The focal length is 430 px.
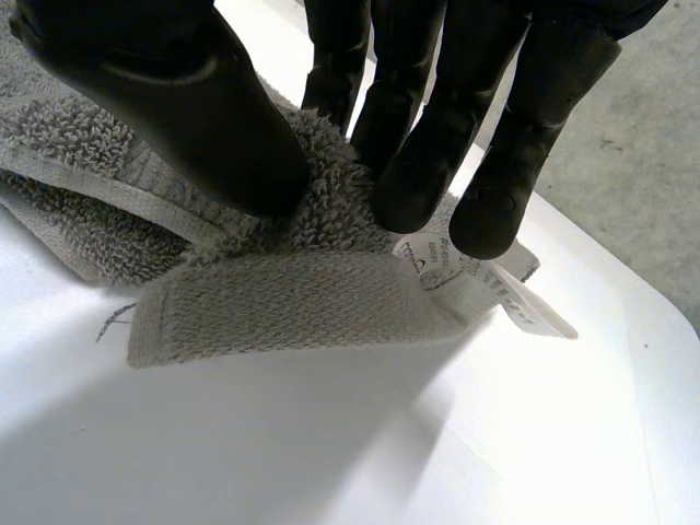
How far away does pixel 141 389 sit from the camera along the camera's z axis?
0.12 meters

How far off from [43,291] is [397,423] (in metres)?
0.12

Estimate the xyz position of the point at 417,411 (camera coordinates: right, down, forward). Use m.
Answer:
(0.027, 0.059, 0.165)

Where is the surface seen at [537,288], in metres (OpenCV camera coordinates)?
(0.148, 0.023, 0.331)

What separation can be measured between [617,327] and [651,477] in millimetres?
165

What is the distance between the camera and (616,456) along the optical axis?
225 mm

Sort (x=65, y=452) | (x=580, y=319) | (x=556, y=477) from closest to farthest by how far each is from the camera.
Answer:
(x=65, y=452) → (x=556, y=477) → (x=580, y=319)

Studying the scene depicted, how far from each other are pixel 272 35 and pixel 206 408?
1.535 ft

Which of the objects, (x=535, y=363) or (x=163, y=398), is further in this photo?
(x=535, y=363)

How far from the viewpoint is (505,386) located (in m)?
0.21

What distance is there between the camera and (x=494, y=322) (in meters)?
0.25

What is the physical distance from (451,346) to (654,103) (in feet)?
1.74

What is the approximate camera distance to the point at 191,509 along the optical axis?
0.338 ft

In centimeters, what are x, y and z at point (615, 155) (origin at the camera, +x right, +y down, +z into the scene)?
(36.3, -13.9, 57.6)

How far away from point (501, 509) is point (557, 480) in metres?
0.05

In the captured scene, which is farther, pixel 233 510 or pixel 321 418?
pixel 321 418

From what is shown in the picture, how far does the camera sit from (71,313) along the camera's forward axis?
0.12m

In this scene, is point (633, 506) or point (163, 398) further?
point (633, 506)

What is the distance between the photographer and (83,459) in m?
0.10

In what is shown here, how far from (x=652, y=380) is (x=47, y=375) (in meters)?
0.39

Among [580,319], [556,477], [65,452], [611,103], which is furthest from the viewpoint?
[611,103]

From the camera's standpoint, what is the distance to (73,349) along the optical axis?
0.11m

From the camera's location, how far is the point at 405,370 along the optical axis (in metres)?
0.18
